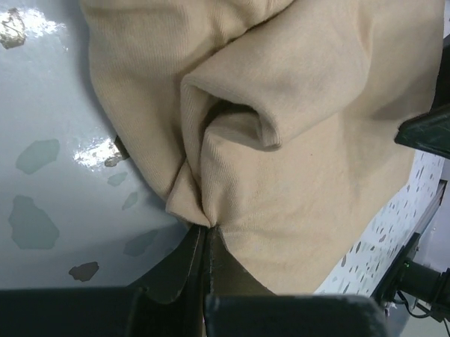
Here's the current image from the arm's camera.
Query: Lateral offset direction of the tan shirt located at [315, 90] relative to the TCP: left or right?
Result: Aligning the TCP with the tan shirt located at [315, 90] requires a shift to the right.
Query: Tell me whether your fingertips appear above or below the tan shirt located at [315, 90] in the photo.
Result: The fingertips appear below the tan shirt located at [315, 90] in the photo.
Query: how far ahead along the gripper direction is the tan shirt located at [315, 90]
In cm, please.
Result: Only counting the approach direction, the tan shirt located at [315, 90] is forward of the fingertip plane by 2.5 centimetres.
